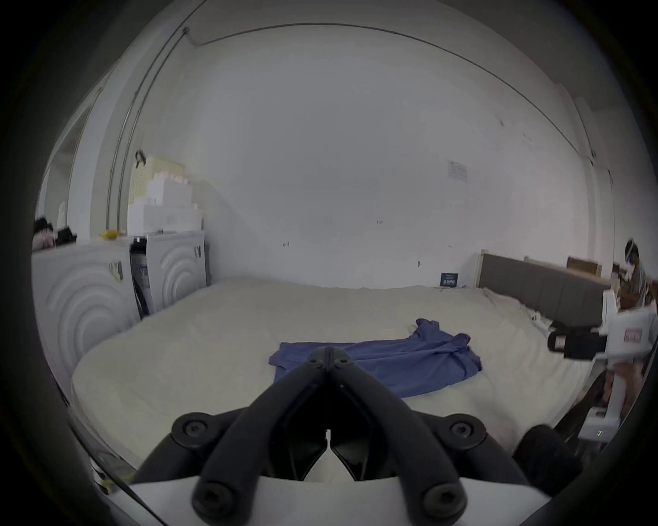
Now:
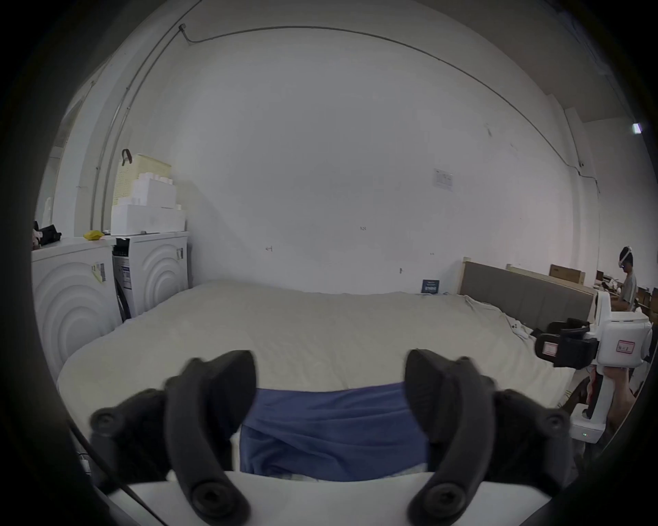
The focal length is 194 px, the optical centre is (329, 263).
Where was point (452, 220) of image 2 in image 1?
[469, 211]
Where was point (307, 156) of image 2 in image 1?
[320, 152]
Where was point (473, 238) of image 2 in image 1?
[490, 230]
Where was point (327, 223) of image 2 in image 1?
[343, 217]
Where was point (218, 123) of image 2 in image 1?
[230, 123]
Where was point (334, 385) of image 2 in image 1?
hidden
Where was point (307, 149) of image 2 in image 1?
[321, 145]
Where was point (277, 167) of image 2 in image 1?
[291, 164]
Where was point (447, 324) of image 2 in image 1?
[466, 316]
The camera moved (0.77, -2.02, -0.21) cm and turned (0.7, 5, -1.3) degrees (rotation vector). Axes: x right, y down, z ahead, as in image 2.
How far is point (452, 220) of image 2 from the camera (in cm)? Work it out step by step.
In image 1: (469, 211)
Lens distortion: too large to triangulate
Depth by eye ≈ 142.8 cm
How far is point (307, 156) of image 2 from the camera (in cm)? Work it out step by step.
In image 1: (320, 152)
Lens distortion: too large to triangulate
Depth by eye ≈ 124.2 cm
